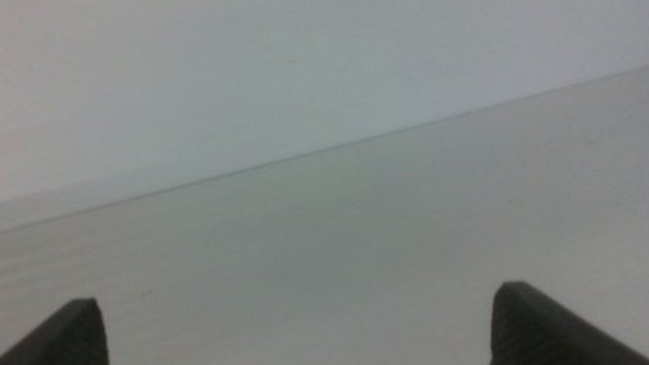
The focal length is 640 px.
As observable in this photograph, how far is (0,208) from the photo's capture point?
562 millimetres

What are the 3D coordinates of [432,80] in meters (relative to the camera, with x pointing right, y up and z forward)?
(0.111, 0.105, 0.668)

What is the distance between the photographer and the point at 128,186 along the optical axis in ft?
1.978

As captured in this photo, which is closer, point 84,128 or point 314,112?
point 84,128

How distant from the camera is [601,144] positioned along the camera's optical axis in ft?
2.208

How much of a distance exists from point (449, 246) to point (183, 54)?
0.286 meters

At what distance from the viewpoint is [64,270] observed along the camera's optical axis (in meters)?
0.551

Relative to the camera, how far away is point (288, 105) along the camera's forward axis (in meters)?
0.620

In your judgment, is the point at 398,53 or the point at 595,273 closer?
the point at 595,273

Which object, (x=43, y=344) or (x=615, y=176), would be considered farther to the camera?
(x=615, y=176)

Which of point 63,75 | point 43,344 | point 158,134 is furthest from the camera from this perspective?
point 158,134

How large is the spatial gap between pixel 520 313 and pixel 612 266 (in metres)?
0.491

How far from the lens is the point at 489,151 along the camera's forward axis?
665 millimetres

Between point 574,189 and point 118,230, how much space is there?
0.429m

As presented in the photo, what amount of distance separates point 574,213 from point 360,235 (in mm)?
196

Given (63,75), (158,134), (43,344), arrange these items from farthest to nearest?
(158,134) > (63,75) > (43,344)

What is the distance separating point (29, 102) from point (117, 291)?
0.174m

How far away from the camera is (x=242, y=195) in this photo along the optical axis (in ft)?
2.037

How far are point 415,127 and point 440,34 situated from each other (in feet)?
0.349

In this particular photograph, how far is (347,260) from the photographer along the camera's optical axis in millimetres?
560

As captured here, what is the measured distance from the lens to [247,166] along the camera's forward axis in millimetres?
644

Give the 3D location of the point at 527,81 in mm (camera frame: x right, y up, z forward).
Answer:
(223, 111, 724)

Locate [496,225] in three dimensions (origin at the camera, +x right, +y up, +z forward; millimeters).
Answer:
(154, -38, 591)
